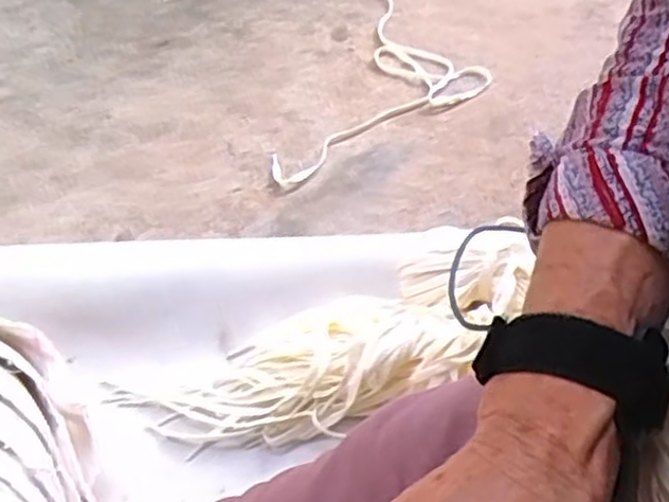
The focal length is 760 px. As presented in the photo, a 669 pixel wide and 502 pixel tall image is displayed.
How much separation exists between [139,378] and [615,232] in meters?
0.603

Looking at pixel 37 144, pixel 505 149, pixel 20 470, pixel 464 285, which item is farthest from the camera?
pixel 37 144

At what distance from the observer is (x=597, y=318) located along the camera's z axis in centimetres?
23.9

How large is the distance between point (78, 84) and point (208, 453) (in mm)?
667

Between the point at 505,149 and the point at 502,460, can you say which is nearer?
the point at 502,460

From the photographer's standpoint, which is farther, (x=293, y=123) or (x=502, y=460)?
(x=293, y=123)

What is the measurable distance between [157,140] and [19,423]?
0.515 m

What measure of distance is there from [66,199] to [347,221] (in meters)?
0.358

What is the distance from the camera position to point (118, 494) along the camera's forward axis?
0.701m

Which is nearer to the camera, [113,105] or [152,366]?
[152,366]

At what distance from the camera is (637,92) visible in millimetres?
266

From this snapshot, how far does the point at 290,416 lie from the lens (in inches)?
27.82

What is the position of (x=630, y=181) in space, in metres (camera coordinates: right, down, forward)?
(0.103, -0.024, 0.253)

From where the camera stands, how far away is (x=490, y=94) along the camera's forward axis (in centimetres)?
103.0

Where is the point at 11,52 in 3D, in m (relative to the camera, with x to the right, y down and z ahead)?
(-0.513, -0.320, 1.246)

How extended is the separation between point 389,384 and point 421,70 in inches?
21.47

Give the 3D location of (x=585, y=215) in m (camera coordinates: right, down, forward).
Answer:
(0.088, -0.012, 0.257)

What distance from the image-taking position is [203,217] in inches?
36.57

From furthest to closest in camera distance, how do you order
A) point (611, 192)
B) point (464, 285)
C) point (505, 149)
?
1. point (505, 149)
2. point (464, 285)
3. point (611, 192)

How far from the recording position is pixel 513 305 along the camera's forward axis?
2.175 feet

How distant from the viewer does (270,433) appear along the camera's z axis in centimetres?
70.8

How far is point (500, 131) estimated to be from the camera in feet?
3.222

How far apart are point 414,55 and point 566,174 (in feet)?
2.845
